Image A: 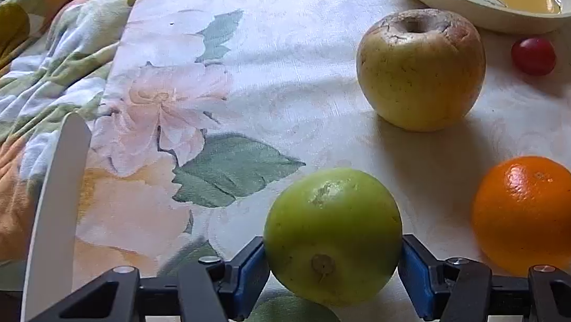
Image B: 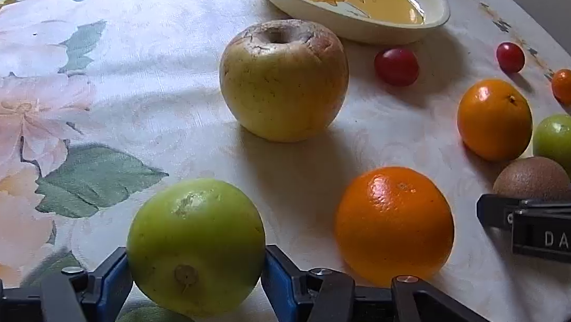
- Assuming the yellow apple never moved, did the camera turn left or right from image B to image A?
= left
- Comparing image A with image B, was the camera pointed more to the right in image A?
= no
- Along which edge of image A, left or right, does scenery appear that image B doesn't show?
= left
